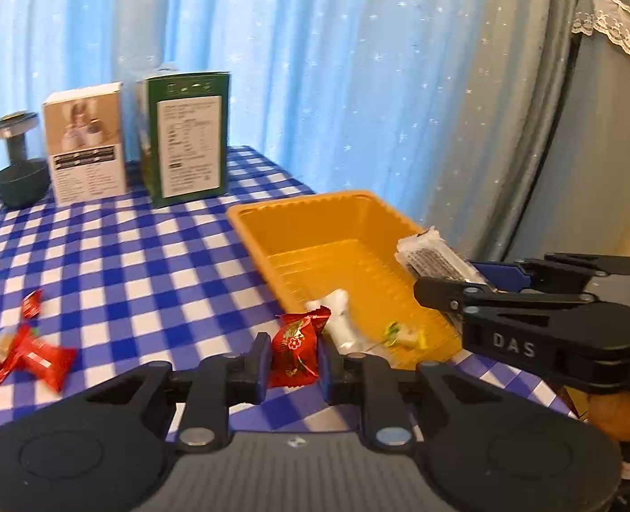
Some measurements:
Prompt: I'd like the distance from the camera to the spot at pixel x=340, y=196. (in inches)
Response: Roughly 17.5 in from the viewpoint.

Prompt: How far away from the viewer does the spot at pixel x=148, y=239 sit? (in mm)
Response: 402 mm from the camera.

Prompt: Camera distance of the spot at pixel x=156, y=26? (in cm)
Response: Roughly 51.4 cm.

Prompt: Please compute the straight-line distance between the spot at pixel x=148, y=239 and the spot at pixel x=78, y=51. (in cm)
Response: 60.0 cm or so.

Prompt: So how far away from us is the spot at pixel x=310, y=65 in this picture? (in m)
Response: Estimated at 0.736 m.

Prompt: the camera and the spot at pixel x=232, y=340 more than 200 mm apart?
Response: Yes.

